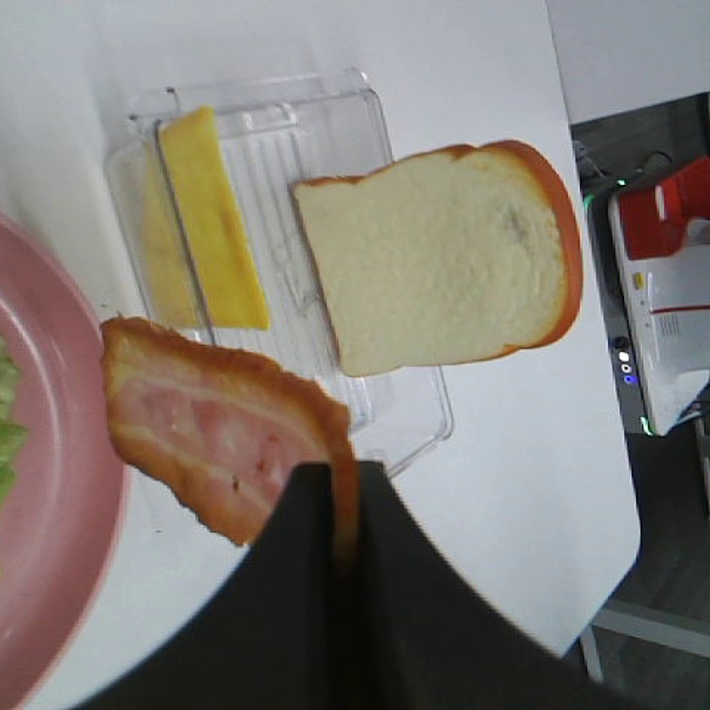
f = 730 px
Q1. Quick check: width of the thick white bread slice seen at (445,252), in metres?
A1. 0.131m wide.

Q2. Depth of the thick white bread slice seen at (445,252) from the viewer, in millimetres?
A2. It's roughly 335mm from the lens.

